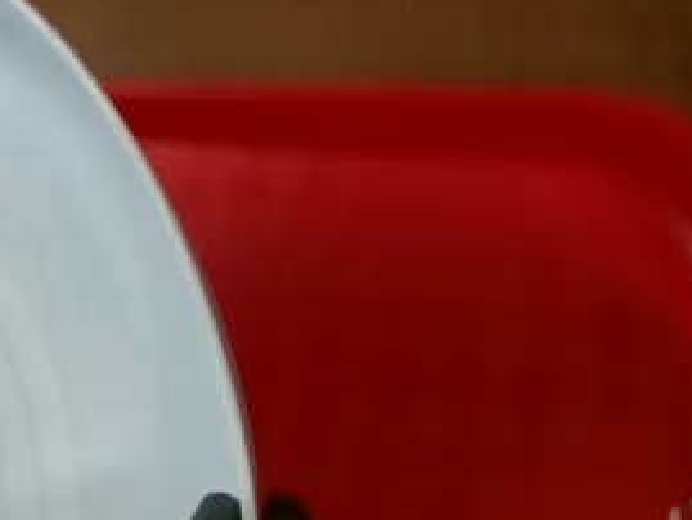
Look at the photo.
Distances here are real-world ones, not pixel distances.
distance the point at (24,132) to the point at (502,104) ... 13.4 centimetres.
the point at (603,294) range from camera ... 21.5 centimetres.
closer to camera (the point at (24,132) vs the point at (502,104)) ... The point at (24,132).
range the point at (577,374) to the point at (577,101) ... 6.8 centimetres.
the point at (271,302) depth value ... 22.7 centimetres.
